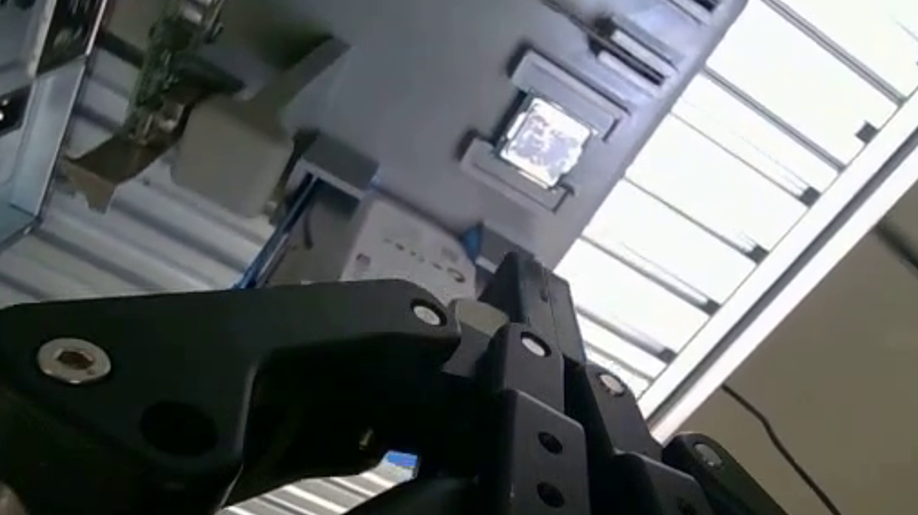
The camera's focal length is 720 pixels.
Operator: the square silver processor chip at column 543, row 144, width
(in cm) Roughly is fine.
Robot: 4
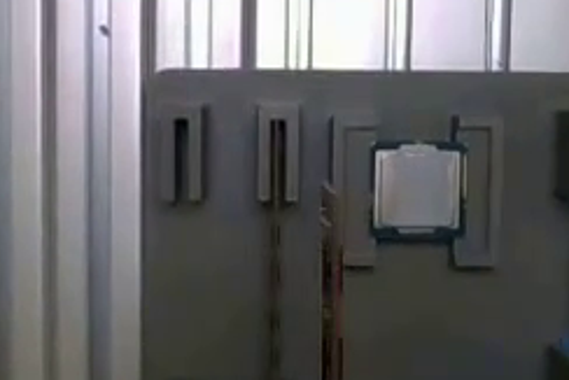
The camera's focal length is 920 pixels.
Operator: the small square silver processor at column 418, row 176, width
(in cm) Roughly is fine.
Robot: 3
